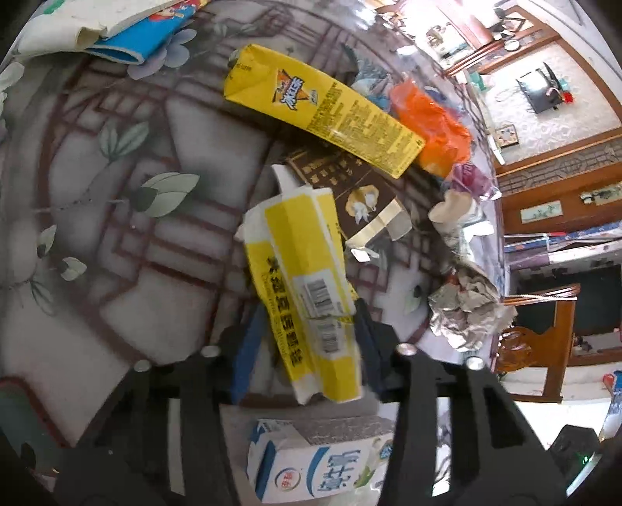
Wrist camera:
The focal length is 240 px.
Point to the round painted table.
116,217
Can the camera see the brown box right now?
yes
Please compute the straight-line distance between the long yellow box at 322,109 and the spot at 172,176. (Unit: cm)
9.6
How far is the orange bag from me, looking through this camera? (Unit: cm)
17.5
